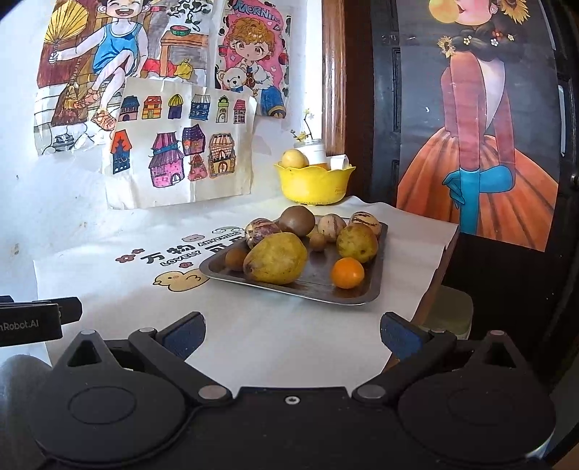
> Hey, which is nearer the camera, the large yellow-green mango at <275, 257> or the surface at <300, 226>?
The large yellow-green mango at <275, 257> is closest.
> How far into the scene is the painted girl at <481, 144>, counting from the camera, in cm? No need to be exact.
68 centimetres, roughly.
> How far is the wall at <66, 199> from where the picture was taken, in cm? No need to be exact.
Around 35 centimetres.
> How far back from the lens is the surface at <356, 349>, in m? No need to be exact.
0.20 metres.
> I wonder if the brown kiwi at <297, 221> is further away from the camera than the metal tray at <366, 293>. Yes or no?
yes
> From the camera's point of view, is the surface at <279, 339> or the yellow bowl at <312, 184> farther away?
The yellow bowl at <312, 184>, it's more distant.
